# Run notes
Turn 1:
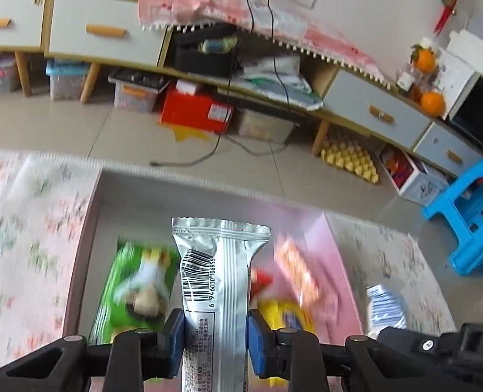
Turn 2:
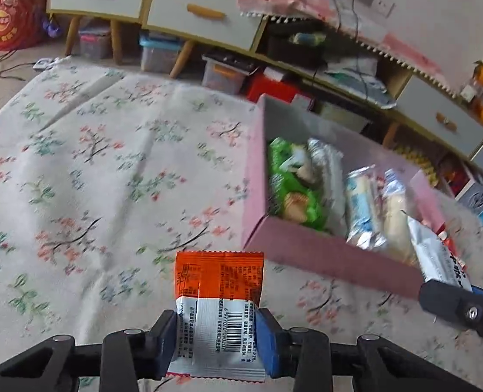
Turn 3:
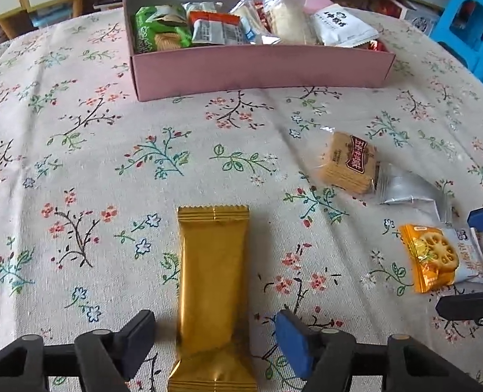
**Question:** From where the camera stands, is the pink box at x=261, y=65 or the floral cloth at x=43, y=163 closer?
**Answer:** The floral cloth

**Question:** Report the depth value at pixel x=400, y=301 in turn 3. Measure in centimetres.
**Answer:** 16.8 centimetres

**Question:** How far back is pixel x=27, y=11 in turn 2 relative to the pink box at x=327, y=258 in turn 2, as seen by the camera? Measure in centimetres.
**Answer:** 67.5 centimetres

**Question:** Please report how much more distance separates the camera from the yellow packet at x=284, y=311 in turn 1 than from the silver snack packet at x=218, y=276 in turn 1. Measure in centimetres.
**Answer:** 13.1 centimetres

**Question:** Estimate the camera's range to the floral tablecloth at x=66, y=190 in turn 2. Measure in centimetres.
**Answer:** 23.4 centimetres

